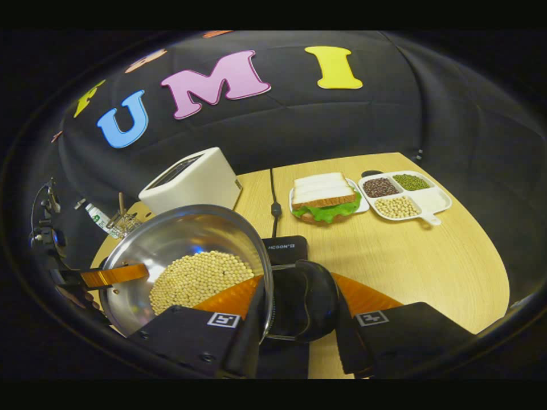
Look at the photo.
estimated depth of the spot at pixel (205, 176) - 12.3 in
range the spot at pixel (205, 176) to the spot at pixel (411, 277) - 15.1 in
the spot at pixel (311, 108) vs the spot at pixel (314, 147) nearer - The spot at pixel (311, 108)
camera range to the spot at pixel (411, 277) - 5.4 in
nearest pick (the spot at pixel (239, 304), the spot at pixel (345, 111)) - The spot at pixel (239, 304)
the spot at pixel (351, 292) range from camera - 3.5 in
